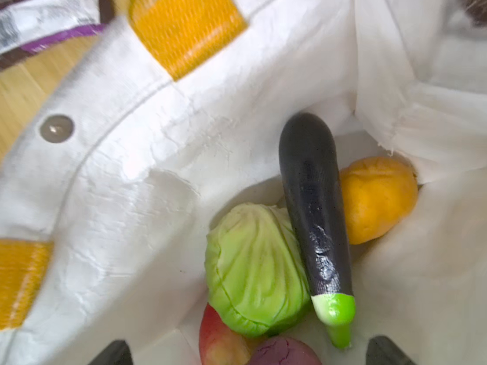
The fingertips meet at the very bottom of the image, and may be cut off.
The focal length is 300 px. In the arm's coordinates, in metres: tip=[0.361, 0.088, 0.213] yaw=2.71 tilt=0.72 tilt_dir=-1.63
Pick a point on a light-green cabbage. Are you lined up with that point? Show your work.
Light-green cabbage: pixel (253, 272)
Going straight down, the gripper lands at: (298, 296)
Gap right in the image ≈ -0.029 m
Gap up in the image ≈ 0.017 m
Image right, in the arm's axes = (cos(yaw), sin(yaw)) = (cos(2.71), sin(2.71)) = (-0.908, 0.418)
Image up, in the arm's axes = (-sin(yaw), cos(yaw)) = (-0.418, -0.908)
Move = gap right × image right + gap up × image up = -0.029 × (-0.908, 0.418) + 0.017 × (-0.418, -0.908) = (0.019, -0.028) m
New position = tip + move = (0.361, 0.088) + (0.019, -0.028) = (0.380, 0.060) m
Length of the move = √(0.019² + (-0.028)²) = 0.034 m
Lined up (within 0.02 m)? 0.034 ≥ 0.02, so no
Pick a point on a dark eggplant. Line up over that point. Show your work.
Dark eggplant: pixel (312, 207)
Going straight down, the gripper lands at: (298, 296)
Gap right in the image ≈ 0.013 m
Gap up in the image ≈ 0.058 m
Image right, in the arm's axes = (cos(yaw), sin(yaw)) = (cos(2.71), sin(2.71)) = (-0.908, 0.418)
Image up, in the arm's axes = (-sin(yaw), cos(yaw)) = (-0.418, -0.908)
Move = gap right × image right + gap up × image up = 0.013 × (-0.908, 0.418) + 0.058 × (-0.418, -0.908) = (-0.036, -0.047) m
New position = tip + move = (0.361, 0.088) + (-0.036, -0.047) = (0.325, 0.041) m
Length of the move = √((-0.036)² + (-0.047)²) = 0.059 m
Lined up already (within 0.02 m)? 0.059 ≥ 0.02, so no
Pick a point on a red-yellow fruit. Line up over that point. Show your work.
Red-yellow fruit: pixel (221, 345)
Going straight down, the gripper lands at: (298, 296)
Gap right in the image ≈ -0.069 m
Gap up in the image ≈ -0.042 m
Image right, in the arm's axes = (cos(yaw), sin(yaw)) = (cos(2.71), sin(2.71)) = (-0.908, 0.418)
Image up, in the arm's axes = (-sin(yaw), cos(yaw)) = (-0.418, -0.908)
Move = gap right × image right + gap up × image up = -0.069 × (-0.908, 0.418) + (-0.042) × (-0.418, -0.908) = (0.080, 0.009) m
New position = tip + move = (0.361, 0.088) + (0.080, 0.009) = (0.441, 0.097) m
Length of the move = √(0.080² + 0.009²) = 0.081 m
Lined up already (within 0.02 m)? 0.081 ≥ 0.02, so no
